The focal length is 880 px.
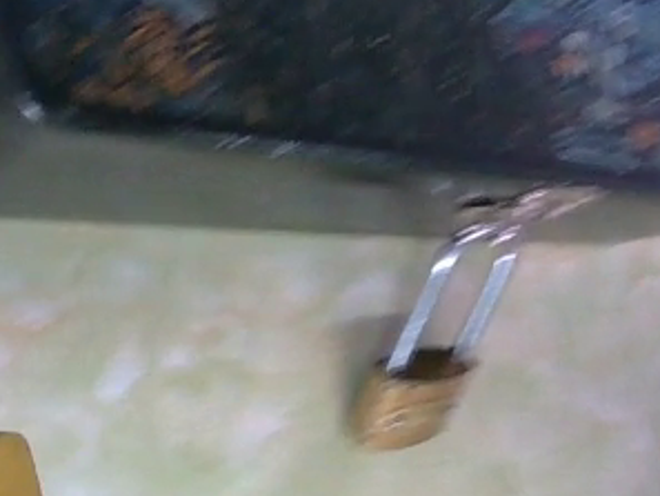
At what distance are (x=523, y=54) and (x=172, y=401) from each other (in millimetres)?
117

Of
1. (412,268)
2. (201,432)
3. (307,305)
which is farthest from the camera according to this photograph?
(412,268)

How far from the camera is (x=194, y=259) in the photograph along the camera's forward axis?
0.229 metres

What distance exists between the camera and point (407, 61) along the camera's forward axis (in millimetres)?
165

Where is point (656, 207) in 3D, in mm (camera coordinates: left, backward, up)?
(-85, -220, 10)

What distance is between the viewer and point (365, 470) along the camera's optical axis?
0.248 m

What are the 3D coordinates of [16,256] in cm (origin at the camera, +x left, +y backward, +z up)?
(6.9, -20.6, -0.1)

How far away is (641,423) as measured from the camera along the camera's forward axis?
0.314 meters

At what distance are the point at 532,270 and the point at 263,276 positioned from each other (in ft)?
0.336

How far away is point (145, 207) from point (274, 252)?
5.2 cm

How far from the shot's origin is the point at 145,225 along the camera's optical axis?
8.78 inches

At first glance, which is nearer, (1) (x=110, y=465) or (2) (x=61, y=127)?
(2) (x=61, y=127)

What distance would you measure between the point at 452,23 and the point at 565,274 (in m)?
0.153

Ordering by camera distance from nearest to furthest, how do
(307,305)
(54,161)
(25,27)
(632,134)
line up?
1. (25,27)
2. (54,161)
3. (632,134)
4. (307,305)

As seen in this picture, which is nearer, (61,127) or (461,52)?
(61,127)

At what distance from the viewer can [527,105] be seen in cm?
18.1

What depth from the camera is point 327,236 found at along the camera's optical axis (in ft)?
0.827

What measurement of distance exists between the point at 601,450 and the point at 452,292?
0.082 metres

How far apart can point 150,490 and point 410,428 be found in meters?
0.068

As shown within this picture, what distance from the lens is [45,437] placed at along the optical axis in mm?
205

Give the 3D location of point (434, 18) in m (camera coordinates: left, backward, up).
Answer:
(-0.021, -0.170, 0.046)

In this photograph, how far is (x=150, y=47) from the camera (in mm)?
136

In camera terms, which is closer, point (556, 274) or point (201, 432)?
point (201, 432)
